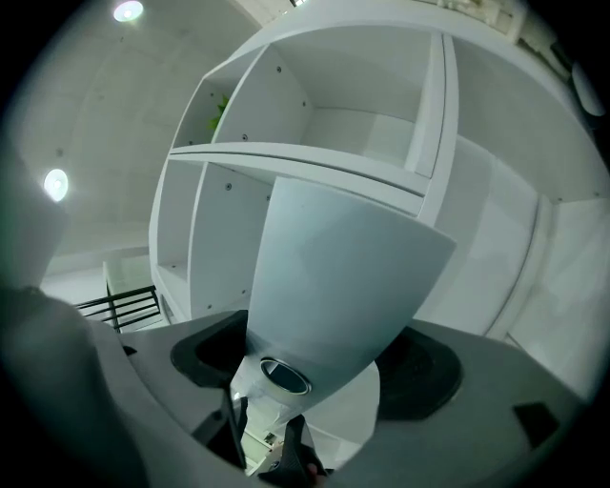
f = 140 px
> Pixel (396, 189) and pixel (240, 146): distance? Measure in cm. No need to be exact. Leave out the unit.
20
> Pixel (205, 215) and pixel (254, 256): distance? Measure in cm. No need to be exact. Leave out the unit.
21
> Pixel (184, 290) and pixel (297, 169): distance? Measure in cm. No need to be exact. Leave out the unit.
52
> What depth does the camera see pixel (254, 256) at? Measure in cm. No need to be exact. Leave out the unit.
43
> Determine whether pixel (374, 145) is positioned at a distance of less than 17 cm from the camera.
No
